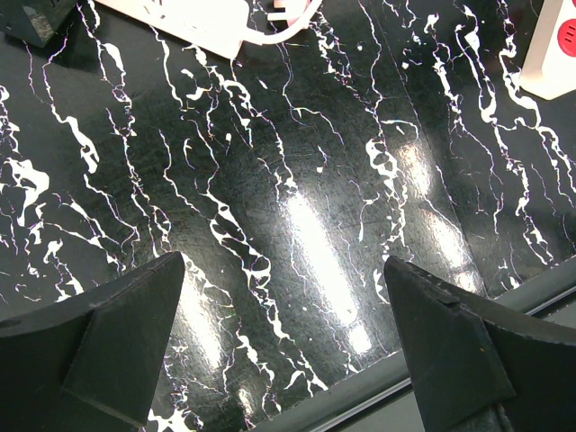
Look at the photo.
**Question:** A pointer held at the black cube at <32, 22> should indicate the power strip at <549, 71>. Which way in the image does it aim horizontally, right or left?
**Answer:** right

**Question:** Which direction, left or right, would the power strip at <549, 71> need to go to end up on the other side of the black cube at <32, 22> as seen by the camera?
**Answer:** left

